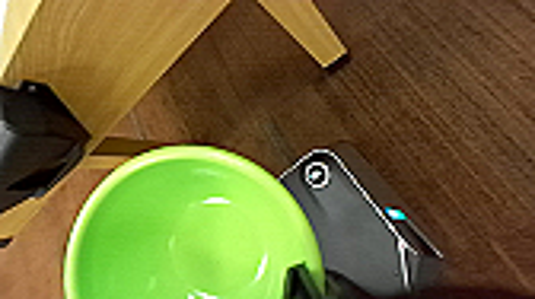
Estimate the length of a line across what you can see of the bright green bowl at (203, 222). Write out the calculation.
Actual size ≈ 11.6 cm
Edges: (74, 222), (307, 222)
Size in pixels = 307 − 74 = 233 px
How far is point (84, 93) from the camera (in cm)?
32.7
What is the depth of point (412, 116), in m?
0.787
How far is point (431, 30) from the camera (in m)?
0.769
